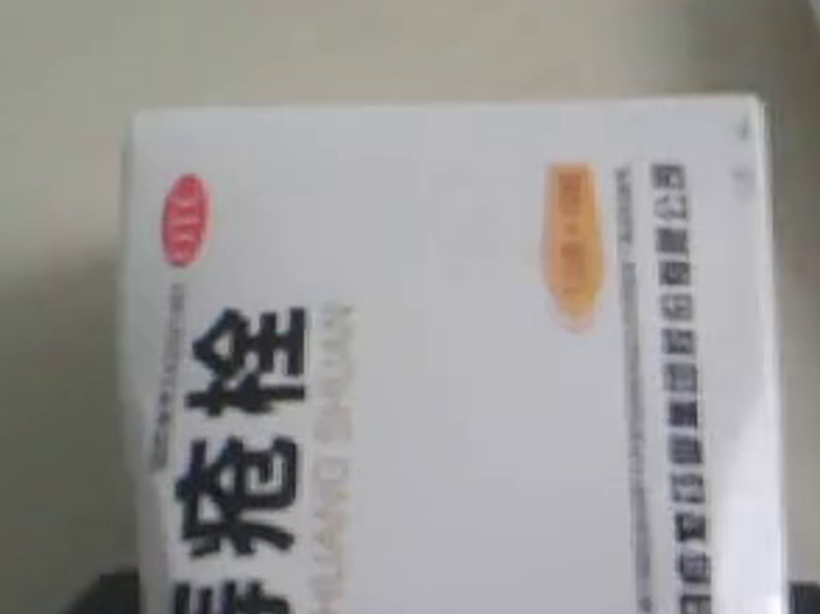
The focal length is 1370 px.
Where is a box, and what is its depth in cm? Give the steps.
Pixel: (450, 353)
Edge pixels: (145, 591), (780, 561)
Span in pixels = sqrt((780 - 145)**2 + (591 - 561)**2) = 636 px
Real span ~ 4.7 cm
Depth = focal length * real span / span in pixels = 1370 * 4.7 / 636 = 10.1 cm
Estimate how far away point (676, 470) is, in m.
0.10
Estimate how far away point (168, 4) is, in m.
0.19
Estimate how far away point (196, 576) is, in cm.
10.0
